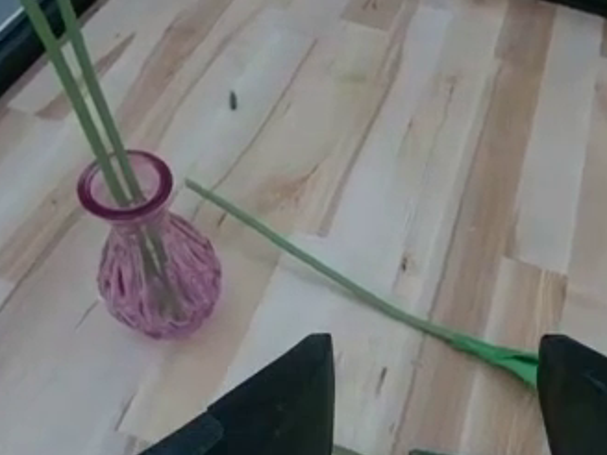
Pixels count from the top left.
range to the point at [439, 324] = 14 inches
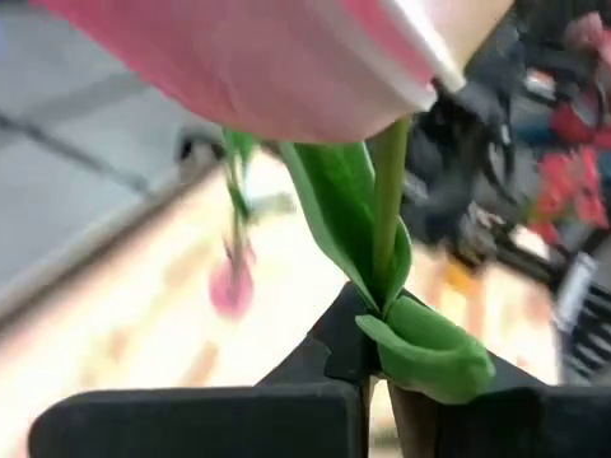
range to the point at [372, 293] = 4 inches
